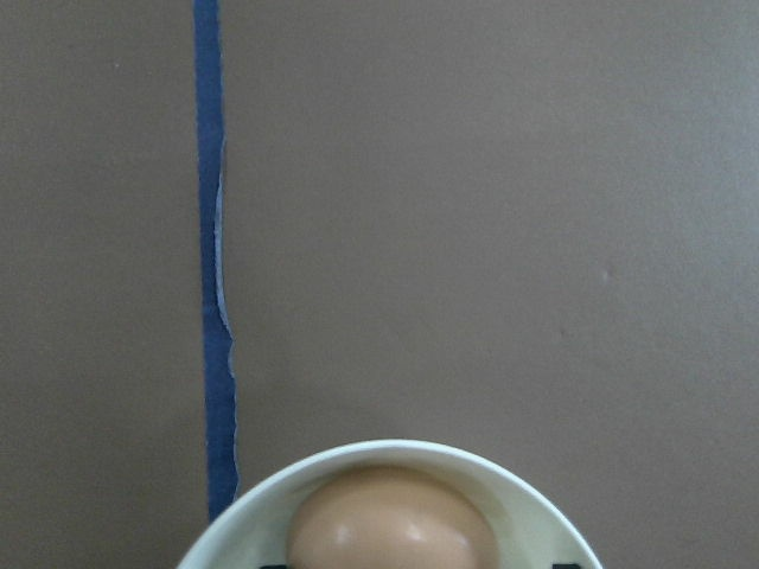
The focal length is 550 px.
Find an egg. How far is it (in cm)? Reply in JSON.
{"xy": [377, 516], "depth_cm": 15.2}
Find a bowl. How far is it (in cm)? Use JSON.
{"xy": [536, 536], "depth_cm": 15.8}
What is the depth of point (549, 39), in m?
0.23
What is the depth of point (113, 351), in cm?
18.4
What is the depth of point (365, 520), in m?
0.15
